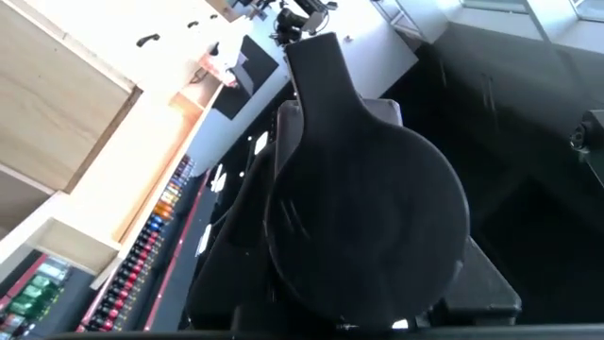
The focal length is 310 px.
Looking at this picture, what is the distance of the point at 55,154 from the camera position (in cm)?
61.0

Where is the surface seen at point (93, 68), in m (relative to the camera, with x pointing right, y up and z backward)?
(-0.370, 0.178, -0.544)

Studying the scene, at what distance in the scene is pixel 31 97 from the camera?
557 mm

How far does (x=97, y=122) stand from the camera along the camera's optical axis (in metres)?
0.588

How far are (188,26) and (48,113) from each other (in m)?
0.448

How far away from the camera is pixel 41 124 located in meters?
0.580

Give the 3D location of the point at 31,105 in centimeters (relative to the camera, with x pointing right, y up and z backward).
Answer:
(-49.9, 11.7, -56.3)

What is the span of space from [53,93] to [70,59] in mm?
76

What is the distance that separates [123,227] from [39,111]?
0.306 meters

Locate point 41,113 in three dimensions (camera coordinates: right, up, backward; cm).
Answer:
(-48.8, 10.3, -57.2)

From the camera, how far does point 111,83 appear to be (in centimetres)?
55.7

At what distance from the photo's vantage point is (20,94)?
0.553 m

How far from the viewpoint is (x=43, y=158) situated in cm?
60.8

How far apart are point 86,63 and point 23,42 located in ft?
0.319

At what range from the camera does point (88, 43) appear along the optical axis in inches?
20.77

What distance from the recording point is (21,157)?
23.62 inches

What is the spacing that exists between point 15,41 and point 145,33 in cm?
20.8
